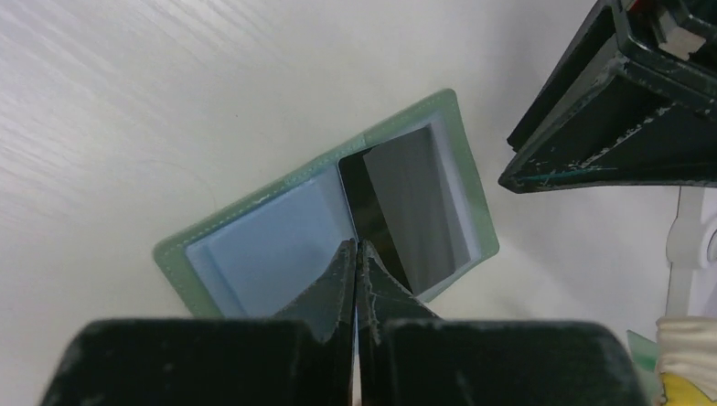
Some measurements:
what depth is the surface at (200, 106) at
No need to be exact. 149mm
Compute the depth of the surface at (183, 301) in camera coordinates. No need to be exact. 159mm
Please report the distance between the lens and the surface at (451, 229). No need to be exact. 221mm
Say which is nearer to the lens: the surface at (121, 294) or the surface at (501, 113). the surface at (121, 294)
